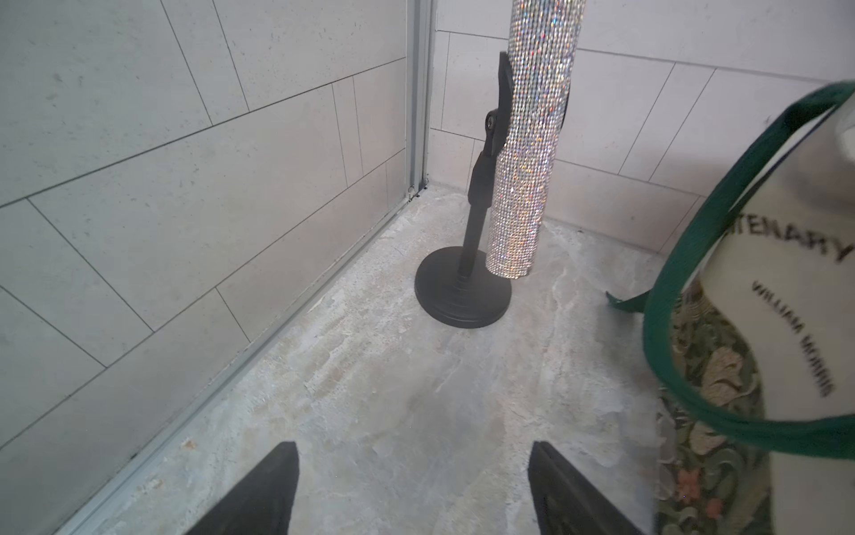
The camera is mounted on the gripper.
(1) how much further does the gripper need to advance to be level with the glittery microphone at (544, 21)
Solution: ~0.134 m
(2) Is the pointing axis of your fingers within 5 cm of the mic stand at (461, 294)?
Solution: no
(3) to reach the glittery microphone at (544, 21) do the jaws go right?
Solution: yes
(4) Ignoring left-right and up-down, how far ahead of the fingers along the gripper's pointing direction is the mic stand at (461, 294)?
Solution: ~0.221 m
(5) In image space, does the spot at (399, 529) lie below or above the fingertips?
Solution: below
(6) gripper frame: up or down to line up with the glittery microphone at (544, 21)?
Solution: up
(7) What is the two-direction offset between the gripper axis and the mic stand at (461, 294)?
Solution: 0.048 m to the right, then 0.076 m down
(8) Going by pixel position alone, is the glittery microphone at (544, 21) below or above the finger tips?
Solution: above
